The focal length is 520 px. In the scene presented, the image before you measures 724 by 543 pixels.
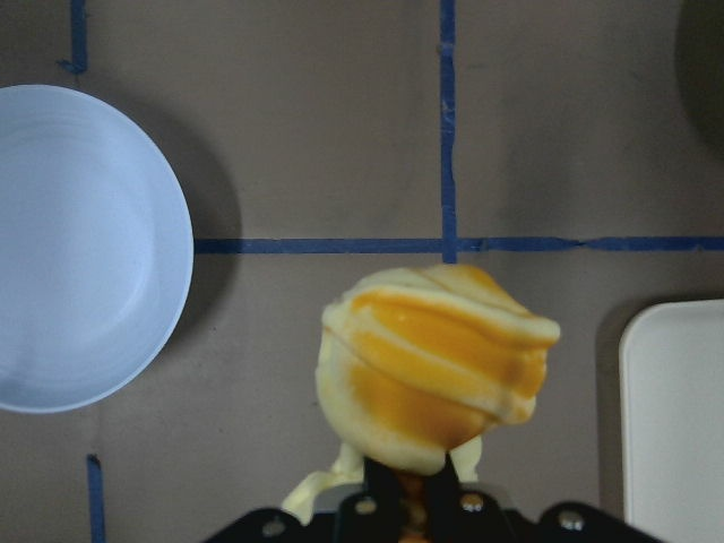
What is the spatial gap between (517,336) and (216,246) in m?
0.262

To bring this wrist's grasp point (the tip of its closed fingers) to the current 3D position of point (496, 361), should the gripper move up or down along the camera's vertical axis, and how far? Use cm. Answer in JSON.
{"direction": "up", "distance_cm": 3.6}

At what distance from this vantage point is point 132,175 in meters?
0.342

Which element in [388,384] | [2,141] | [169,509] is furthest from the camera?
[169,509]

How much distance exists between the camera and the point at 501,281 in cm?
36.3

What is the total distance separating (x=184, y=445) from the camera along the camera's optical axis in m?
0.362

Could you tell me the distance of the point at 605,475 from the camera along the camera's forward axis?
0.377 meters

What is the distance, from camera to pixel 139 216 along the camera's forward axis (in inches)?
13.68

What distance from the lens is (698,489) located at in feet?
1.242

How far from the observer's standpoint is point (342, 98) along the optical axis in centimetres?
35.0

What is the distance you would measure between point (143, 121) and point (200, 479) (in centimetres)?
24.8

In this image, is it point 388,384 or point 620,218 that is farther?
point 620,218

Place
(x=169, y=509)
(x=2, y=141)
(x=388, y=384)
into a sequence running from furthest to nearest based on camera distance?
(x=169, y=509)
(x=2, y=141)
(x=388, y=384)

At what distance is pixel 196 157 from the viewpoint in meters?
0.350

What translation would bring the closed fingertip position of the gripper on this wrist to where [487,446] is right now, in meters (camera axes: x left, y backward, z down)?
(-0.073, -0.212, 0.067)

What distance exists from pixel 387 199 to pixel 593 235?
0.146 metres

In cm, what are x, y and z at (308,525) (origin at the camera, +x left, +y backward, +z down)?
(1.3, -11.4, 5.6)

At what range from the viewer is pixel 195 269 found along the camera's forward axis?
356 mm

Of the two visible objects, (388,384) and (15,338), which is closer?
(388,384)

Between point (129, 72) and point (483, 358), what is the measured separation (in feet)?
1.046

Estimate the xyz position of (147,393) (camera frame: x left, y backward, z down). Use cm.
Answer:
(15.2, -35.9, 8.6)

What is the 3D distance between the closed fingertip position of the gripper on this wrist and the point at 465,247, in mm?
222

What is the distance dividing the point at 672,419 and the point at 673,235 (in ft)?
0.431

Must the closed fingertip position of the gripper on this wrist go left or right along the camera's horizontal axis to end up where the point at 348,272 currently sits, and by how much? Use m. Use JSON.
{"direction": "left", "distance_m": 0.024}

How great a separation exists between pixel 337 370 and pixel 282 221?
0.225 metres

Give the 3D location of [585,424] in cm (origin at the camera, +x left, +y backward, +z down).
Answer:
(-15.5, -37.4, 11.2)

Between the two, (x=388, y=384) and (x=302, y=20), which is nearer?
(x=388, y=384)
